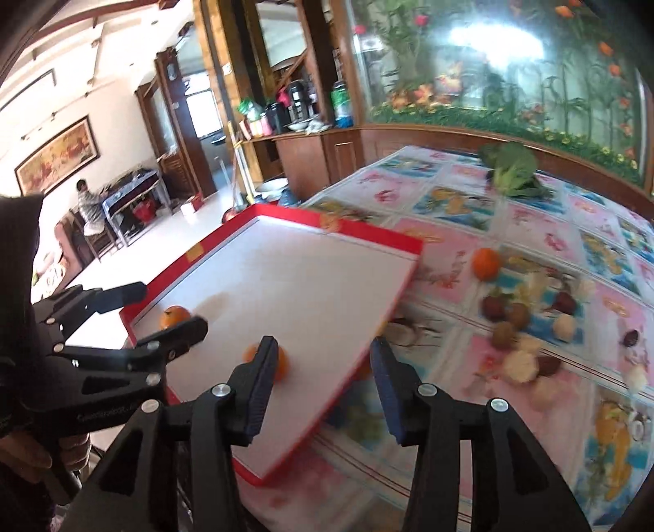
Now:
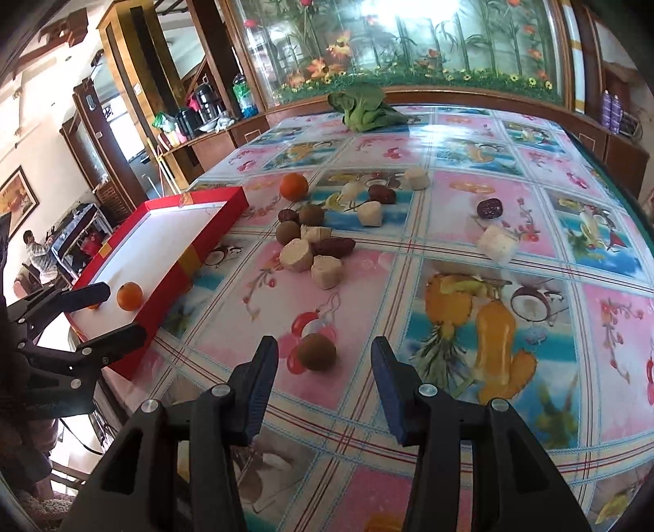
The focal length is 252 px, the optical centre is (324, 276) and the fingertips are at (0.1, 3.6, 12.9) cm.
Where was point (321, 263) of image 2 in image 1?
[547, 387]
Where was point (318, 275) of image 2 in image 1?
[546, 400]
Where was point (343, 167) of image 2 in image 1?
[518, 248]
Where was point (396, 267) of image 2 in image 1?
[583, 392]
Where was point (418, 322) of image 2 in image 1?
[591, 444]
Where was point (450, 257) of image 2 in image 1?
[610, 385]
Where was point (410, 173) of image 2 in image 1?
[582, 282]
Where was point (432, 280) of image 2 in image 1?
[601, 407]
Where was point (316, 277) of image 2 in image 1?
[542, 401]
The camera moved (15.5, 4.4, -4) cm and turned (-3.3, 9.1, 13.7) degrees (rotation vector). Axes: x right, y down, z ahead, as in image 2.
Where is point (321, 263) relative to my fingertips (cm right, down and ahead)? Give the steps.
Same point in image 1: (547, 387)
Lens distortion: too large to triangulate
Depth: about 18.2 cm
Right of the camera = (x - centre x) * depth / focal length = (321 - 324) * 18.2 / 252 = -0.2 cm
Down from the camera = (y - centre y) * depth / focal length = (263 - 276) * 18.2 / 252 = -0.9 cm
Offset = (right, down, depth) - fingertips = (-0.2, -0.9, 18.2) - (0.1, 3.6, 12.9) = (-0.3, -4.5, 5.3) cm
Between the fingers? no
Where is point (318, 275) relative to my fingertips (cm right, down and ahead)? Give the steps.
Same point in image 1: (546, 400)
Lens distortion: too large to triangulate
Depth: about 17.8 cm
Right of the camera = (x - centre x) * depth / focal length = (318 - 324) * 17.8 / 252 = -0.4 cm
Down from the camera = (y - centre y) * depth / focal length = (275 - 276) * 17.8 / 252 = -0.1 cm
Offset = (right, down, depth) - fingertips = (-0.4, -0.1, 17.8) - (0.1, 3.6, 12.9) = (-0.5, -3.7, 4.9) cm
Between the fingers? no
